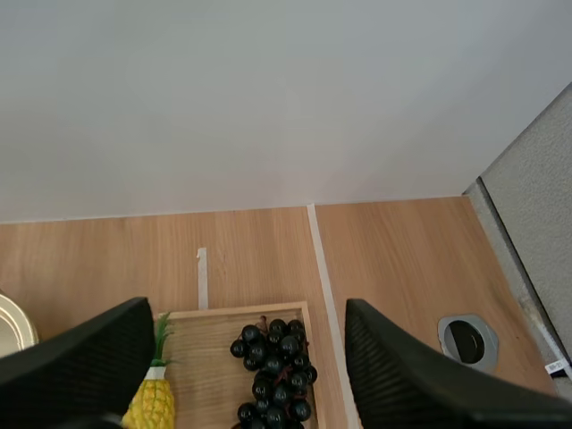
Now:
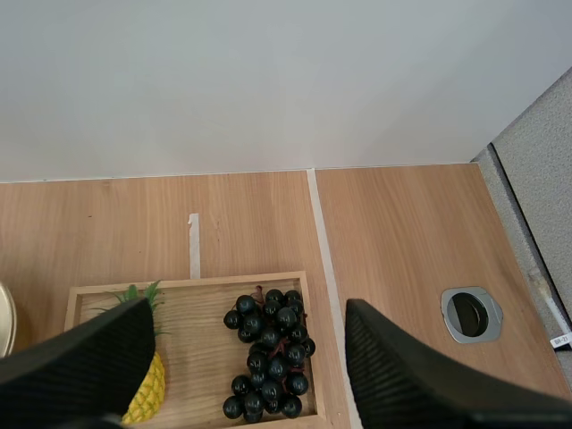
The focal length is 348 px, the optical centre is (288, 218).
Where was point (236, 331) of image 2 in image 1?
[242, 359]
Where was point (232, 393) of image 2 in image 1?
[238, 420]
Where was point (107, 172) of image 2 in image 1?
[122, 210]
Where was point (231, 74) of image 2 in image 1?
[237, 124]
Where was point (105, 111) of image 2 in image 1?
[124, 157]
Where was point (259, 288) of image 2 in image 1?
[263, 318]
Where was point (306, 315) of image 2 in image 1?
[308, 343]
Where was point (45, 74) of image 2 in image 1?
[74, 129]
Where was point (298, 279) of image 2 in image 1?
[300, 309]
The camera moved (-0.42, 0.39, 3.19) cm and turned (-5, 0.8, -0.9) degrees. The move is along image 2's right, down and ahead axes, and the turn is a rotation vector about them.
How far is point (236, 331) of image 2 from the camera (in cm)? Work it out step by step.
In image 1: (242, 359)
Lens distortion: small
Without the rotation = (242, 359) rotated by (5, -0.8, 0.9) degrees = (237, 324)
Parallax in y = 324 - 331 = -7 px, too small to triangulate
Estimated depth: about 39.0 cm
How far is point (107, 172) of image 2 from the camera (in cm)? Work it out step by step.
In image 1: (122, 210)
Lens distortion: small
Without the rotation = (122, 210) rotated by (5, -0.8, 0.9) degrees = (115, 177)
Parallax in x = 115 - 107 = 8 px, too small to triangulate
Estimated depth: about 44.8 cm
